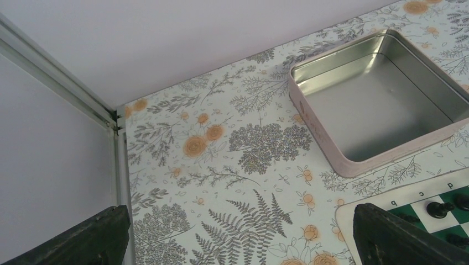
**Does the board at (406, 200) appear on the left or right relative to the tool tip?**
Right

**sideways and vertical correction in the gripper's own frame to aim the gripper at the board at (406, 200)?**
8.5 inches to the right, 5.4 inches down

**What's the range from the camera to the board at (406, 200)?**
12.0 inches

